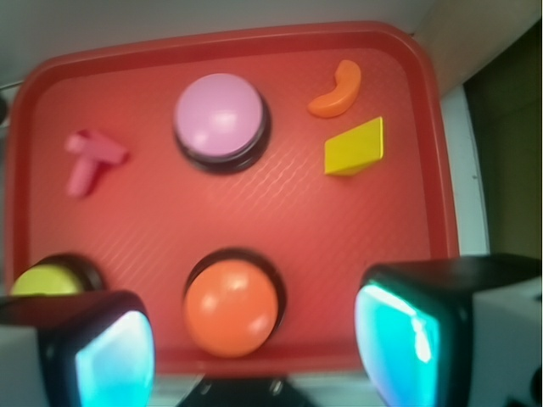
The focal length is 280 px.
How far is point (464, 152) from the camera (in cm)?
25.6
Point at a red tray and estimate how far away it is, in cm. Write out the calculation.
Location: (155, 214)
Edge pixels: (217, 34), (239, 375)
Size in the image = √((239 − 217)² + (375 − 34)²) = 342 px
True size ≈ 30.9 cm
Depth = focal length × true size / size in the image = 280 × 30.9 / 342 = 25.3 cm
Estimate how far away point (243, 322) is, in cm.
20.6
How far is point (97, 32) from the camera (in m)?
0.248
